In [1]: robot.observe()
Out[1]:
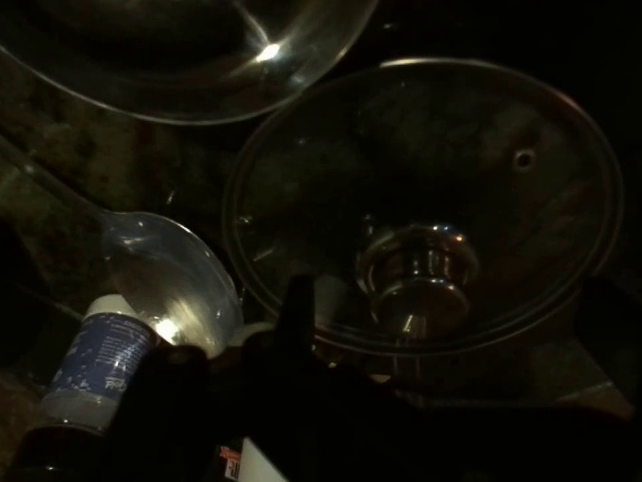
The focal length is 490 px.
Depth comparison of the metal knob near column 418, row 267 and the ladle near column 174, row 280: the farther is the ladle.
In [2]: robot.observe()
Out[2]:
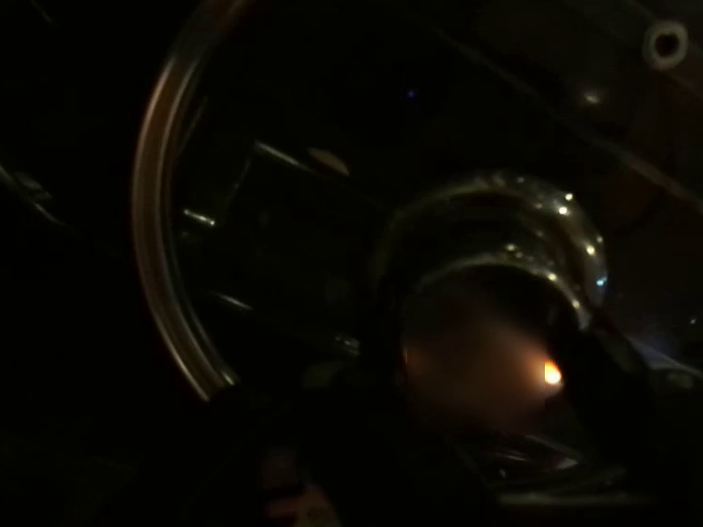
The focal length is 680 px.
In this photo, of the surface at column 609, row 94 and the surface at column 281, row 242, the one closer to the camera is the surface at column 609, row 94.
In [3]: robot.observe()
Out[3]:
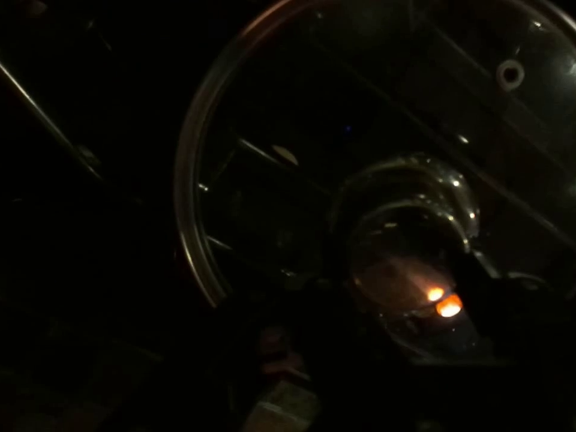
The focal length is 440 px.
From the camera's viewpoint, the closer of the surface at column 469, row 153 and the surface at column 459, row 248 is the surface at column 459, row 248.
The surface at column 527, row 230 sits twenty-two centimetres from the camera.
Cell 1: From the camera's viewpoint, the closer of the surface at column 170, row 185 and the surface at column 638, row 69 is the surface at column 638, row 69.
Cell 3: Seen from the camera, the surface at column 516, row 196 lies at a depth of twenty-one centimetres.
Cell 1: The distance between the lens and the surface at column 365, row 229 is twenty-six centimetres.
